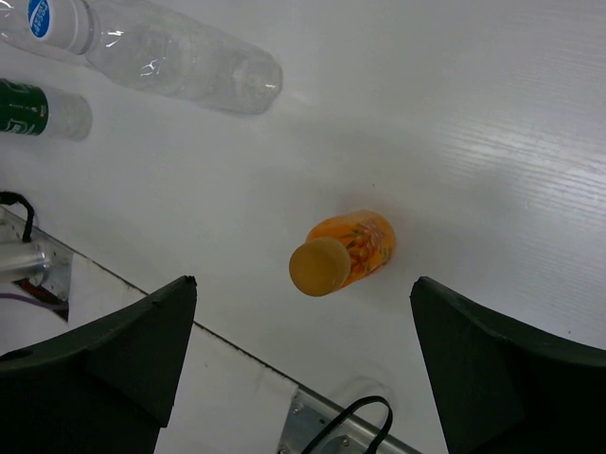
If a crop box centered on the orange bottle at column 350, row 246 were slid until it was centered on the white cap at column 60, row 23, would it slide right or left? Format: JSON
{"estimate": "left"}
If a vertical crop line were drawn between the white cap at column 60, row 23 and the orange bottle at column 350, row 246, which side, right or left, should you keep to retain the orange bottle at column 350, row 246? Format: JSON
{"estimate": "right"}
